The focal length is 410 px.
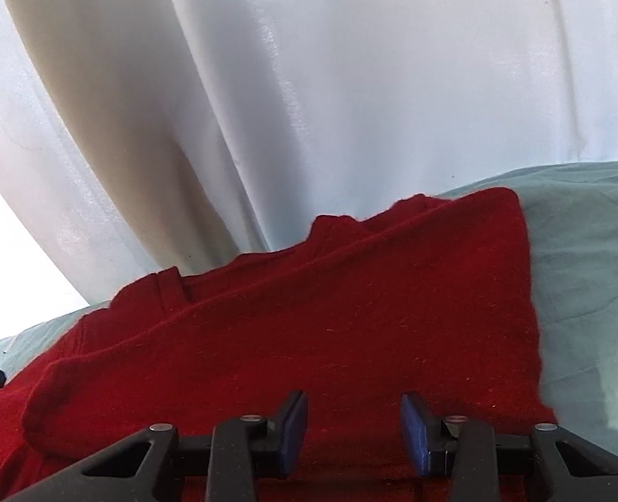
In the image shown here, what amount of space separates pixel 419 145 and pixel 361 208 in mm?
81

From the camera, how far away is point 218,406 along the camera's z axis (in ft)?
0.618

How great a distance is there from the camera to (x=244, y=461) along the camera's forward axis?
71 mm

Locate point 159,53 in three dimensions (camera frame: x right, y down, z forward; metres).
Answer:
(-0.131, -0.173, 0.307)

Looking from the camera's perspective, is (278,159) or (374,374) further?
(278,159)

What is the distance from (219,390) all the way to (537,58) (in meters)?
0.330

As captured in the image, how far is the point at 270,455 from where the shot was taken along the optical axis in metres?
0.083

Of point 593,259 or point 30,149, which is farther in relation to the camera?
point 30,149

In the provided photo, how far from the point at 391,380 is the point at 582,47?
0.305 meters

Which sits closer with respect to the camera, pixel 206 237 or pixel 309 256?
pixel 309 256

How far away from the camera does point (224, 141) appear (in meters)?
0.349

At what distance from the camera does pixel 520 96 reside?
0.950 feet

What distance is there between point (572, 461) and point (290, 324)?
0.177 m

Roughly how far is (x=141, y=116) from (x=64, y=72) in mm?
95

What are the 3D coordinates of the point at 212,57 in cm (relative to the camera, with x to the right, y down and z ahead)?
(-8.1, -15.9, 30.1)

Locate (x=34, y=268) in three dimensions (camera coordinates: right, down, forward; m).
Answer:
(-0.390, 0.010, 0.484)

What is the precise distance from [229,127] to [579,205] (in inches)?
10.99

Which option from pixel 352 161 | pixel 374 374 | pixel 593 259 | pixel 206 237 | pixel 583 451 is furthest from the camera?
pixel 206 237

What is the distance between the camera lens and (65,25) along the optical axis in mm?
281

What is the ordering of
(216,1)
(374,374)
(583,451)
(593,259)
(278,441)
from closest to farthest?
(583,451)
(278,441)
(374,374)
(593,259)
(216,1)

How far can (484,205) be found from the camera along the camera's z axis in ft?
0.790

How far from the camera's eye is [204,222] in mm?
406

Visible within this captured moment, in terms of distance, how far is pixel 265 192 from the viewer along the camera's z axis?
37.2 centimetres
